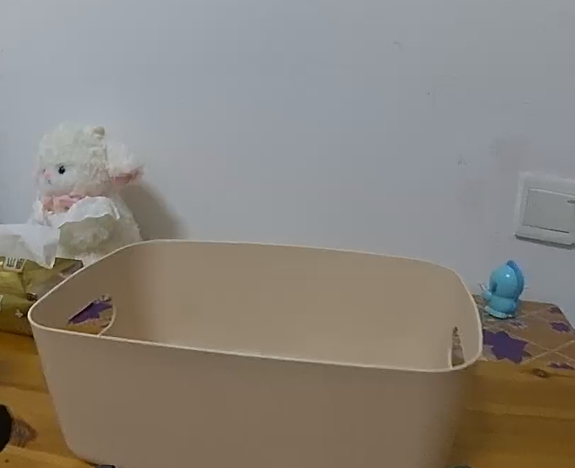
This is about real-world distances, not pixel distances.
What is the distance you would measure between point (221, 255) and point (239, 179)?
10.07 inches

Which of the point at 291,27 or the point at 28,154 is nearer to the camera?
the point at 291,27

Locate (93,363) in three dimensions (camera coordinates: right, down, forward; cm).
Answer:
(-11.7, 7.4, 30.0)

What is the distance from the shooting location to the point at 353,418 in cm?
27.4

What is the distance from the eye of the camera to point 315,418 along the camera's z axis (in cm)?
27.8

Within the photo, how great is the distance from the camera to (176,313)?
1.637ft

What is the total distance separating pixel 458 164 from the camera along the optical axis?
2.195 ft

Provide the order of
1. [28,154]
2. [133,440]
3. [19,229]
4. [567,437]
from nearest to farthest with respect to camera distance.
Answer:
[133,440], [567,437], [19,229], [28,154]

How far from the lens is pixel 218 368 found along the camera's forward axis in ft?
0.91

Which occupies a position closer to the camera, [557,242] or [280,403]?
[280,403]

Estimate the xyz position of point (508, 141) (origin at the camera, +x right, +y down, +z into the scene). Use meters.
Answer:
(0.283, -0.130, 0.650)

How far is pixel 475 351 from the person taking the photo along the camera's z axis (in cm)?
29.7

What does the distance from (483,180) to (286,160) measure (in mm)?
258

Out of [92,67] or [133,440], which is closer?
[133,440]

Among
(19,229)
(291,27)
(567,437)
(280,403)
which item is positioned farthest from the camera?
(291,27)

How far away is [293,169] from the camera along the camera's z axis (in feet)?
2.31

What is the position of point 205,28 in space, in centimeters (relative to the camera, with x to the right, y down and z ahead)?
(-10.6, -27.7, 67.2)

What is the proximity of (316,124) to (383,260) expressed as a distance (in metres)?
0.29

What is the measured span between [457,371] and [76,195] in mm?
530

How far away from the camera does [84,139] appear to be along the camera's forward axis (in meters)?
0.64

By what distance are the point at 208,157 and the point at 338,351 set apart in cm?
35.5

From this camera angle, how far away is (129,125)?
72.1 centimetres

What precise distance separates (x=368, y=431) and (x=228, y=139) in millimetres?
507
